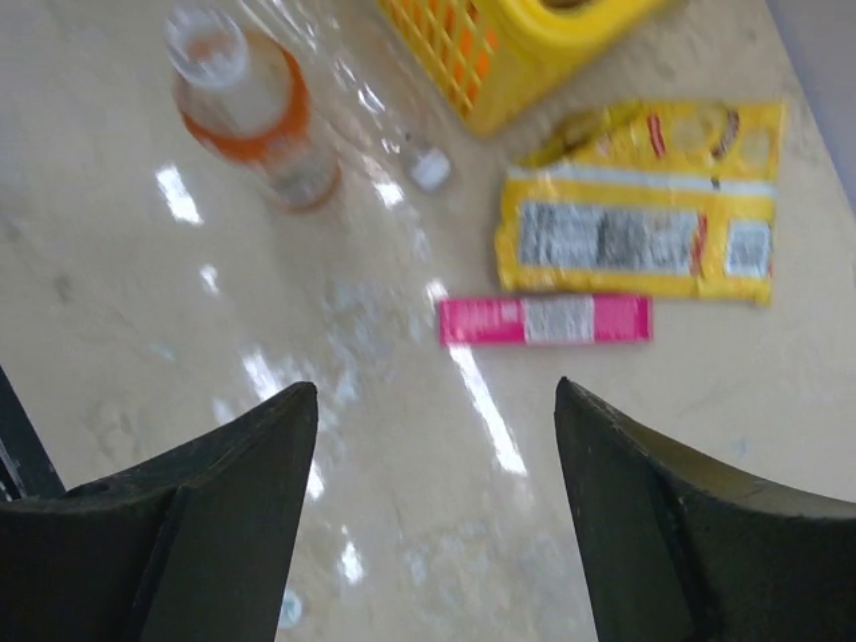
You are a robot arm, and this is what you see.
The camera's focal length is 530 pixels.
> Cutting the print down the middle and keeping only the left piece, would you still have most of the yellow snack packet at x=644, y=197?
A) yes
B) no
B
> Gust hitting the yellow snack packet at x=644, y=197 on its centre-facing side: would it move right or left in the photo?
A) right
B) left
A
